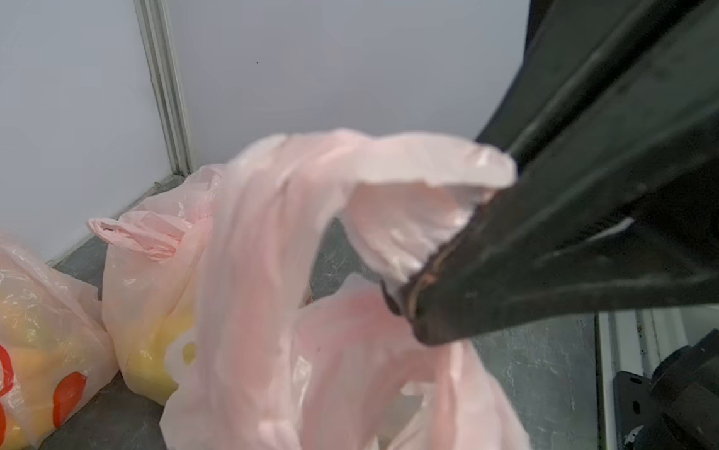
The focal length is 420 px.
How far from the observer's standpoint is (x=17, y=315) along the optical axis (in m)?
0.350

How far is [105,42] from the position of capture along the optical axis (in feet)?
2.091

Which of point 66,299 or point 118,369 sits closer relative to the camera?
point 66,299

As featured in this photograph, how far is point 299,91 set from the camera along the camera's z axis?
0.698 meters

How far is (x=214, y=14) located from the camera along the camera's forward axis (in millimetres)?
684

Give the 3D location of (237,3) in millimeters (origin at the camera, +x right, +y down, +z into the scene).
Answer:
(-192, -314, 667)

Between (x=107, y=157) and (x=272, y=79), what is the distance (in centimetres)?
30.3

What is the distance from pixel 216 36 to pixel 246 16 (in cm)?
6.7

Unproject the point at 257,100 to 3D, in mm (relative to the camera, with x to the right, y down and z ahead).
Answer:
(-177, -195, 727)

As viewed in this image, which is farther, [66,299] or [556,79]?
[66,299]

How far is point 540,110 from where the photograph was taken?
76 millimetres

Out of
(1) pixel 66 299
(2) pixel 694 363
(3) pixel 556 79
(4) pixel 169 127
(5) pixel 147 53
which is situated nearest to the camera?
(3) pixel 556 79

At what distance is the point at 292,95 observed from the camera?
2.313ft

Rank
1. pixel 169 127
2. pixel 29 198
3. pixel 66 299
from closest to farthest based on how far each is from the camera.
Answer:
1. pixel 66 299
2. pixel 29 198
3. pixel 169 127

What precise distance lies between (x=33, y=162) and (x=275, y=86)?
38.0 centimetres

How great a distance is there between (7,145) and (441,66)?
1.940 feet

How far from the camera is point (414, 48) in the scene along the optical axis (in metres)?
0.622

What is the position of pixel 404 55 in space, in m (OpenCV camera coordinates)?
(0.054, -0.213, 0.630)

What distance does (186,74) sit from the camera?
751mm

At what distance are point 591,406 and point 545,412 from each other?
1.96 inches

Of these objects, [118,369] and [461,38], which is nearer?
[118,369]

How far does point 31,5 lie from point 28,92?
0.101m

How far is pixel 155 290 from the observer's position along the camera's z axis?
0.366 metres
